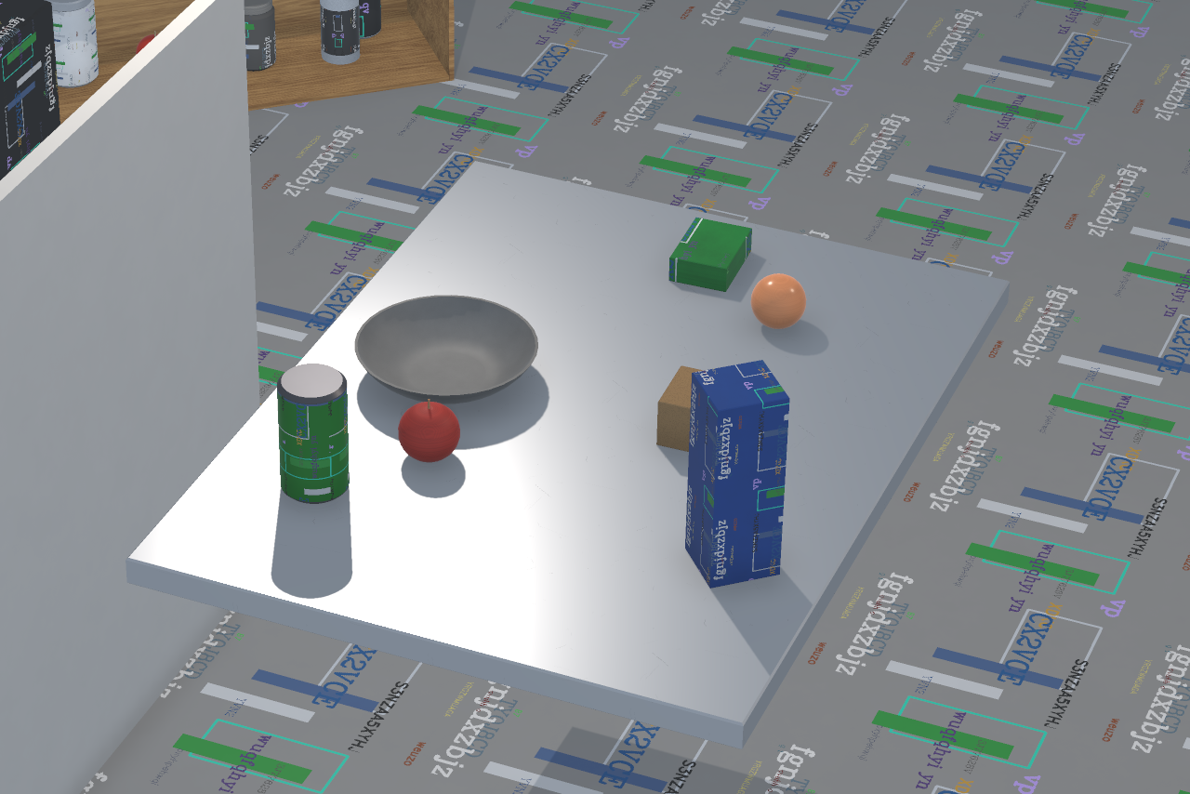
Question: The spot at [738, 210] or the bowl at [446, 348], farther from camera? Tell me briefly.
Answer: The spot at [738, 210].

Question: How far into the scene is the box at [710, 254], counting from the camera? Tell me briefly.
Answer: It's roughly 12.6 ft from the lens.

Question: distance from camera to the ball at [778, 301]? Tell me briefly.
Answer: 12.3 ft or so.

